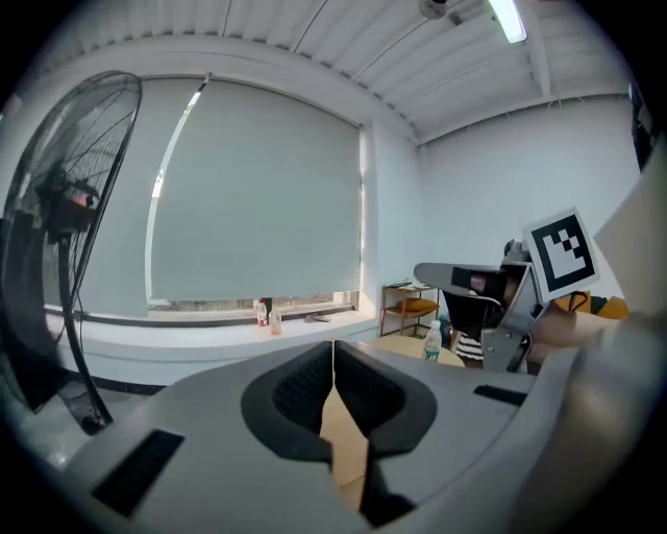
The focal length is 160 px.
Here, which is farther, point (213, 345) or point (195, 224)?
point (195, 224)

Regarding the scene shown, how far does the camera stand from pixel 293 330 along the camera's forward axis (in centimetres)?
118.6

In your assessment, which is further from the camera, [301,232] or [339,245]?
[339,245]

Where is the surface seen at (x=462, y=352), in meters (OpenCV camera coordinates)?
(1.167, 0.797, 1.077)

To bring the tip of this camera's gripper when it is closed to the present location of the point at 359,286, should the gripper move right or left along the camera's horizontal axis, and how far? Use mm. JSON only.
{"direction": "right", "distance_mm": 280}

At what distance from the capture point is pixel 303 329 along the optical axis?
1.23 metres

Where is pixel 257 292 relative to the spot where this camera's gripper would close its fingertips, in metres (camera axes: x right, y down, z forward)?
(-0.581, 0.170, 1.032)

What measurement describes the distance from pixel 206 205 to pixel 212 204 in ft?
0.13

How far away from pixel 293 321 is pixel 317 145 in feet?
5.73

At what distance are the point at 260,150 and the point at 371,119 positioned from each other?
1462 millimetres

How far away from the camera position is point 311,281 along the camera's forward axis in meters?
1.39

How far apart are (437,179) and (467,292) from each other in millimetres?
2656

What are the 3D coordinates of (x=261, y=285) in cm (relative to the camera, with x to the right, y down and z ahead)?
(-55.0, 16.7, 115.4)

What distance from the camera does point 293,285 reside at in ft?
4.25

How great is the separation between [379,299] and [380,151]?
1.68 meters

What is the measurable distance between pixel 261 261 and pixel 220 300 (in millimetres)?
478

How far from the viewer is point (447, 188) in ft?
6.08

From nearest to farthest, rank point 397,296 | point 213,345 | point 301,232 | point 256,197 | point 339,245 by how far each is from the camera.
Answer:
point 213,345 < point 256,197 < point 301,232 < point 339,245 < point 397,296

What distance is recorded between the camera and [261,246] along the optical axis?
1154 mm

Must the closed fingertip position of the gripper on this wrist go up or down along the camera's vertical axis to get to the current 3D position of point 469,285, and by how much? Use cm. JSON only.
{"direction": "up", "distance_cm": 3.0}

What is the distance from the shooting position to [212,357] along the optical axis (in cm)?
78.3

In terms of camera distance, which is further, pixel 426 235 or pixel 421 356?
pixel 426 235

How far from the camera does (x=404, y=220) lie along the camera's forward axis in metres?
1.79

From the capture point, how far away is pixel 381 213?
155.7cm

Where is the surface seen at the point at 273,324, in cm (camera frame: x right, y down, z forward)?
(-43.7, 45.6, 109.3)

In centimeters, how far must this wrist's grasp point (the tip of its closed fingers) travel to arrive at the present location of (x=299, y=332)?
118.4

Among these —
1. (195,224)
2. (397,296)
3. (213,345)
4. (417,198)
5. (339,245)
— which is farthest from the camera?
(417,198)
